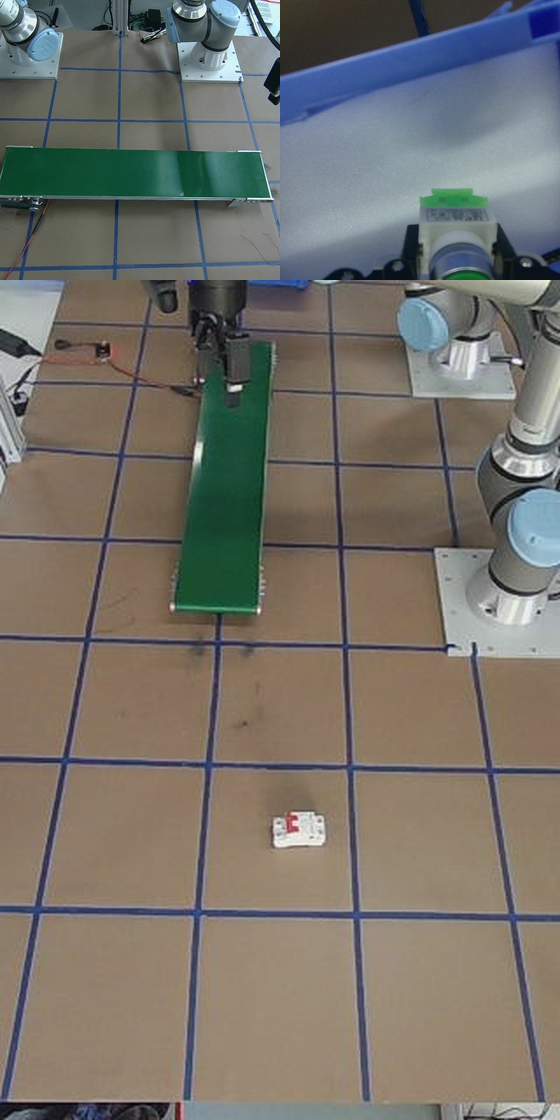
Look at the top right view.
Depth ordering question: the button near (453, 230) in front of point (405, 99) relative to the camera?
yes
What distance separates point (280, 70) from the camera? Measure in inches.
9in
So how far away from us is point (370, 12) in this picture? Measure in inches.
8in
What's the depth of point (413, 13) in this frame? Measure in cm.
21cm
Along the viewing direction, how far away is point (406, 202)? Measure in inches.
9in
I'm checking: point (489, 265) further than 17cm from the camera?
no
